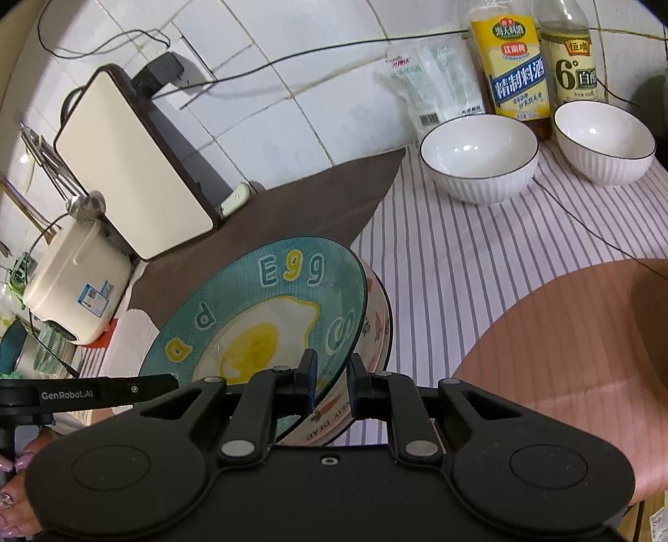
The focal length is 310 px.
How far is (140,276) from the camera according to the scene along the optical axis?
0.598 m

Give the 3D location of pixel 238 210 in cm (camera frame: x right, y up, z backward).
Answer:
(-15.6, 13.4, -51.7)

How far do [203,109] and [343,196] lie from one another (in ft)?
0.862

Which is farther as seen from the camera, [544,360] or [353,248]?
[353,248]

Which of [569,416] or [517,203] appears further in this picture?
[517,203]

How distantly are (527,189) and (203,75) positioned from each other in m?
0.443

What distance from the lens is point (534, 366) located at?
0.181 metres

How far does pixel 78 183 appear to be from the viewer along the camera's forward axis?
0.485 metres

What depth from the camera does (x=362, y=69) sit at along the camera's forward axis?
328 mm

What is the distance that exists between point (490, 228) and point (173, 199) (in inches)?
19.15

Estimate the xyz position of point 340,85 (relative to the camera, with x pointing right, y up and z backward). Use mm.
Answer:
(16, 271, -354)

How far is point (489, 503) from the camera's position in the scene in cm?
3.8

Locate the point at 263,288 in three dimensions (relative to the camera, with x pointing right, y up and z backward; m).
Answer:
(-0.052, -0.001, -0.246)

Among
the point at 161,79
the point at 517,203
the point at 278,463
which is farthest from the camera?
the point at 161,79

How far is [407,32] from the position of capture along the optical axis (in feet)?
0.901

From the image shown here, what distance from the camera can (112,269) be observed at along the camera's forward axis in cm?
58.3

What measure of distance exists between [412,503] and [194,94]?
1.671 ft

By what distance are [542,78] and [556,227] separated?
0.180 m

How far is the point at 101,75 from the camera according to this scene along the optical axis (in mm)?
303

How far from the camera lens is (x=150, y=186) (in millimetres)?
468

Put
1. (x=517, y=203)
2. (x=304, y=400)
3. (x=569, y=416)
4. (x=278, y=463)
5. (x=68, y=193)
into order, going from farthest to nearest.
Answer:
(x=68, y=193) → (x=517, y=203) → (x=569, y=416) → (x=304, y=400) → (x=278, y=463)

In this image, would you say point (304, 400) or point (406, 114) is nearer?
point (304, 400)

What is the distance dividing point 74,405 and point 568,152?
1.449 feet
